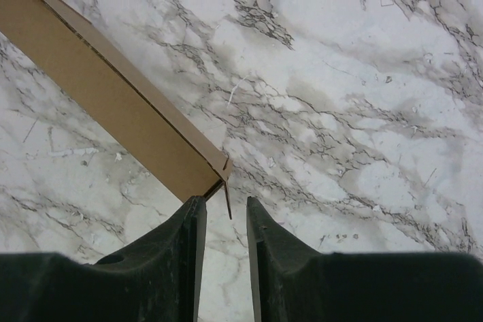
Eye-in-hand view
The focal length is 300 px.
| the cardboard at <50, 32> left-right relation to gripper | Left |
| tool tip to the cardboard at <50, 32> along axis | 8.2 centimeters |
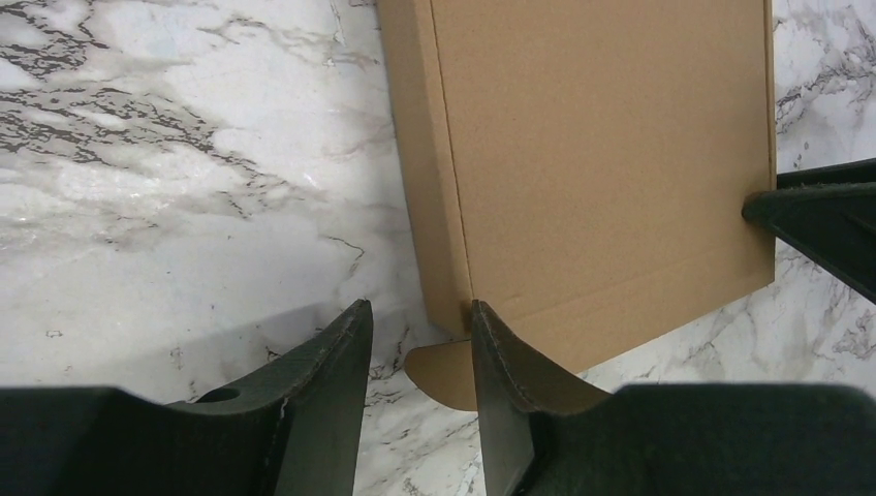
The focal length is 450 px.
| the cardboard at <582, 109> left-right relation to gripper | Right |
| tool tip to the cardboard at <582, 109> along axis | 7.3 centimeters |
